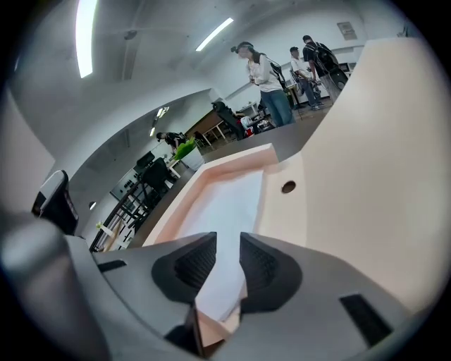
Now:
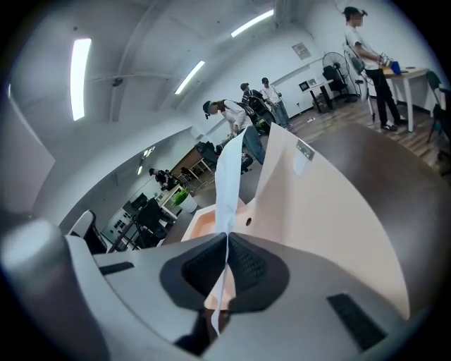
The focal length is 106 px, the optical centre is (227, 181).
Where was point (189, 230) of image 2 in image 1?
[187, 186]
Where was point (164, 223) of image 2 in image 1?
[170, 185]
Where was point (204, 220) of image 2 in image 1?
[210, 177]
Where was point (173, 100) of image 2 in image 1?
[193, 58]
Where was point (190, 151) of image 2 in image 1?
[206, 115]
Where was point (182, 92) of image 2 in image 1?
[203, 50]
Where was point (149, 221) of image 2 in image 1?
[154, 181]
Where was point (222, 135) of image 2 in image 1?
[243, 101]
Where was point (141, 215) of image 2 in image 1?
[146, 174]
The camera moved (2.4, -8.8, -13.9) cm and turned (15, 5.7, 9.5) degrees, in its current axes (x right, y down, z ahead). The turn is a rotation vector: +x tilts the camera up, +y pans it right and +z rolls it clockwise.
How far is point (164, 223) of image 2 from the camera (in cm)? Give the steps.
In image 1: (170, 185)
Lens distortion: too large to triangulate
Estimated depth ≈ 167.6 cm
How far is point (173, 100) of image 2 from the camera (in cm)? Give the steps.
In image 1: (193, 58)
Lens distortion: too large to triangulate
Estimated depth ≈ 339.3 cm
